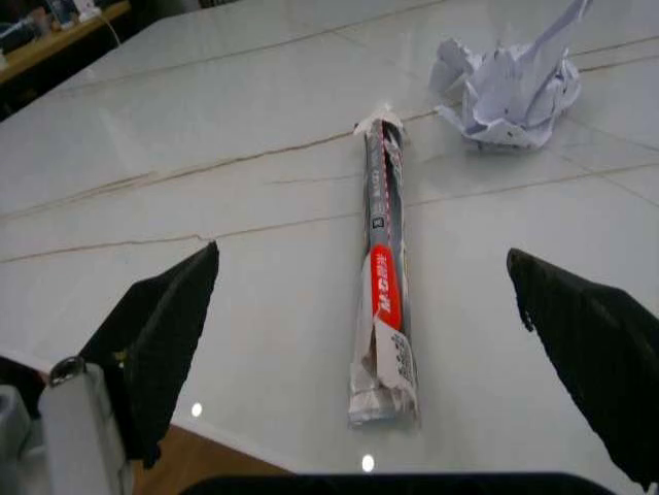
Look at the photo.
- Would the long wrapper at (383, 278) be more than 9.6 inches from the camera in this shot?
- no
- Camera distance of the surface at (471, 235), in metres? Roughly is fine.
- roughly 0.22 metres
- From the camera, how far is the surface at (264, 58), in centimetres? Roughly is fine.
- roughly 55 centimetres
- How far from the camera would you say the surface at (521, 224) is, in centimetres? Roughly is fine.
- roughly 22 centimetres
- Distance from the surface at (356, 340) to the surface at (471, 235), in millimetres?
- roughly 103 millimetres
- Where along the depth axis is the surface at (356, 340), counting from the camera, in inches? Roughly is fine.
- roughly 7 inches
